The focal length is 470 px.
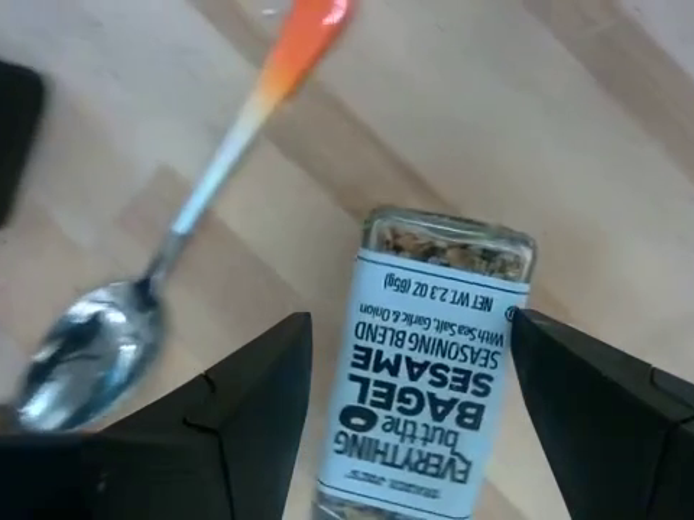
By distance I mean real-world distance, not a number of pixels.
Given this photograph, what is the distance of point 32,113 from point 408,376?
147 millimetres

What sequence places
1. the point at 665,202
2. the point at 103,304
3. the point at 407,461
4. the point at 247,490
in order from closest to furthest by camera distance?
the point at 247,490
the point at 407,461
the point at 665,202
the point at 103,304

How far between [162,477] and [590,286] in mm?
135

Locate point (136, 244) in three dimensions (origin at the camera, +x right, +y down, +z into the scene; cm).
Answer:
(-7.2, -0.5, 16.6)

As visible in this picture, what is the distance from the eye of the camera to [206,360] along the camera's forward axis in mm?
169

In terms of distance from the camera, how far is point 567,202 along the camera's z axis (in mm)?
140

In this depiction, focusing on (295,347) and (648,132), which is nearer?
(295,347)

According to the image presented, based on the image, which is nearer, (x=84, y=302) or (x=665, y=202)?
(x=665, y=202)

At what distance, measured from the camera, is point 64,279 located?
0.173 meters

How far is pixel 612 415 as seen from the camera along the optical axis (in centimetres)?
6.7

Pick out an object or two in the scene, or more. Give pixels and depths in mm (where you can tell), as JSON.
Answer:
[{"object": "orange-handled spoon", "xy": [207, 188], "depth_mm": 158}, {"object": "glass seasoning jar", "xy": [422, 377]}]

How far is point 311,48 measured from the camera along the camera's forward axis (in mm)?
144

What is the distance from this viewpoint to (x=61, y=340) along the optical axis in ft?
0.505

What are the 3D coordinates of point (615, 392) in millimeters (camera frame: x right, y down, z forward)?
(39, 19, 66)

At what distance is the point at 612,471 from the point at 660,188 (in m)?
0.102

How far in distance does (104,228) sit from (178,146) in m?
0.040

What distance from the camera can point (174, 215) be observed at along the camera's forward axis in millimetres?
162

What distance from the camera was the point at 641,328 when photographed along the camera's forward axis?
0.466ft
